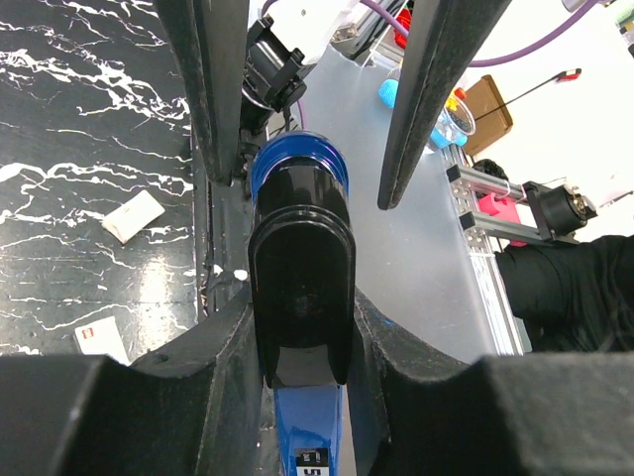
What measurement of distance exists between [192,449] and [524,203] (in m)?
1.03

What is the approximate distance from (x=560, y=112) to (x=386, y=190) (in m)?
2.56

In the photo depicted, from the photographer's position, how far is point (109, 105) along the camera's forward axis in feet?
1.43

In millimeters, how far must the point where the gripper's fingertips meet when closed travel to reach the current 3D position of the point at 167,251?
302

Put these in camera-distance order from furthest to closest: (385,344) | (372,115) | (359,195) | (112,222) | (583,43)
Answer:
1. (583,43)
2. (372,115)
3. (359,195)
4. (112,222)
5. (385,344)

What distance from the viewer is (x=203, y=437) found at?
2.46 inches

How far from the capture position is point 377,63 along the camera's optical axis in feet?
2.66

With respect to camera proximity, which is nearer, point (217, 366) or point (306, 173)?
point (217, 366)

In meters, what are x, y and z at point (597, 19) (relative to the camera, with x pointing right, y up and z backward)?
(1.541, 1.185, -2.055)

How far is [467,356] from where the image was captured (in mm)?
626

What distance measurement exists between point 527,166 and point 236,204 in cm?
230.5

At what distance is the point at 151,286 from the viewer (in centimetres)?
38.9

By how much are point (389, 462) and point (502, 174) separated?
2.42 meters

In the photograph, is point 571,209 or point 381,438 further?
point 571,209

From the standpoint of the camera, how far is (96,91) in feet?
1.43

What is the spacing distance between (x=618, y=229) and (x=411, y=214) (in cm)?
142.0

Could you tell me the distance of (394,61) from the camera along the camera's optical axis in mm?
851

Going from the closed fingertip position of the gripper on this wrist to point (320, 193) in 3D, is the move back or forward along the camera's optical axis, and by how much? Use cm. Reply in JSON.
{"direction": "back", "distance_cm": 5.1}

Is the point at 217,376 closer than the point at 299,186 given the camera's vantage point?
Yes

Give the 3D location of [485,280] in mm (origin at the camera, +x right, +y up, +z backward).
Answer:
(336, -74, -737)

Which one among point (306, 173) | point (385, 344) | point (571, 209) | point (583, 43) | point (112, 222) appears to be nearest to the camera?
point (385, 344)

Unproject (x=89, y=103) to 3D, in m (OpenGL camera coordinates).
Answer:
(-0.244, 0.152, -0.425)

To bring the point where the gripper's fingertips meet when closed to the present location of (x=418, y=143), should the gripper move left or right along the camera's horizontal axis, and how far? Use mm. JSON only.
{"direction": "right", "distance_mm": 31}

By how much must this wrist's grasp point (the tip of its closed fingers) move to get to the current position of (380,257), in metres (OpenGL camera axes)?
(0.111, -0.007, -0.447)

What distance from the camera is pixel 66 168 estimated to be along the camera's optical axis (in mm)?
386

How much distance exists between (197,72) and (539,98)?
2.67 meters

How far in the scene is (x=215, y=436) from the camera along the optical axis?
0.07 m
